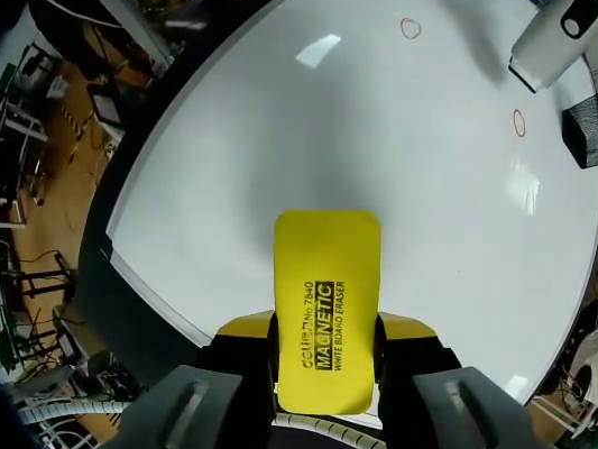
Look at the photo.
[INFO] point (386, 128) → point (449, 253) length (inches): 5
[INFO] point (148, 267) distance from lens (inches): 7
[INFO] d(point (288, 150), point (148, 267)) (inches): 7
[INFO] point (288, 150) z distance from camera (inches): 7
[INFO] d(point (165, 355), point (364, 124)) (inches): 11
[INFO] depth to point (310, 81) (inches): 7
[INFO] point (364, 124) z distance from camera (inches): 7
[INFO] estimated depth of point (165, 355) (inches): 7
